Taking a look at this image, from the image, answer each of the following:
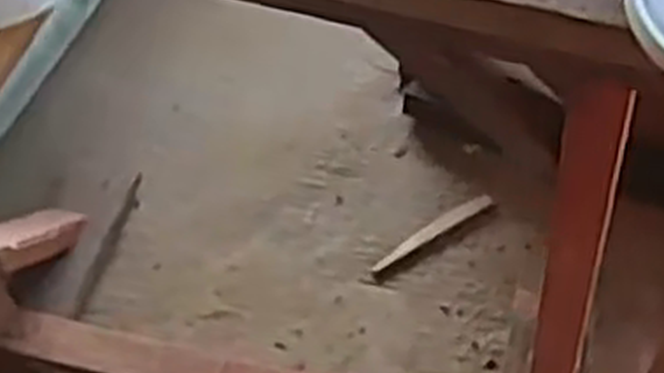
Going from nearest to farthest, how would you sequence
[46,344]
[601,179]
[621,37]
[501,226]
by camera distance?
[621,37]
[601,179]
[46,344]
[501,226]

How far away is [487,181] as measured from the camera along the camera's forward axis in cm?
163.4

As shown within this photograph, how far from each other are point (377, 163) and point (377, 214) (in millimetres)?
92

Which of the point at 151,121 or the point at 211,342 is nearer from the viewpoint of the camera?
the point at 211,342

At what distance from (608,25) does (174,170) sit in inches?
42.02

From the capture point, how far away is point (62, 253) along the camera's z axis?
61.20 inches

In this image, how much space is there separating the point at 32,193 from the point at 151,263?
7.37 inches

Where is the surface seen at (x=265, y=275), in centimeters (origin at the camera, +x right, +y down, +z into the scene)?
(-9.0, 12.3, 160.1)

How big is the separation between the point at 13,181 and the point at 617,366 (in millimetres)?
857

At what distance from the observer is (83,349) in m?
1.456

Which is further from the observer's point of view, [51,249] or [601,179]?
[51,249]

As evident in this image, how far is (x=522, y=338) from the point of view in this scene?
4.685 ft

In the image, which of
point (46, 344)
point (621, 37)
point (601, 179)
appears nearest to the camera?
point (621, 37)

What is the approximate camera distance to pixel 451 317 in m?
1.534

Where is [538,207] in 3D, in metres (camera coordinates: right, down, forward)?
(0.295, 0.031, 1.610)

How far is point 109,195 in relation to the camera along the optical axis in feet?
5.402

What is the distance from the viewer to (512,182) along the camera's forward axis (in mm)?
1633

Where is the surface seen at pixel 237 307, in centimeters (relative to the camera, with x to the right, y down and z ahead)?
(-12.6, 16.2, 157.1)

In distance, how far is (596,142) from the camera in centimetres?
85.9

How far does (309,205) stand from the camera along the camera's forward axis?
1660mm

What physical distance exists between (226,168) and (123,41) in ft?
0.855

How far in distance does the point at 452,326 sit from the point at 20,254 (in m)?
0.555
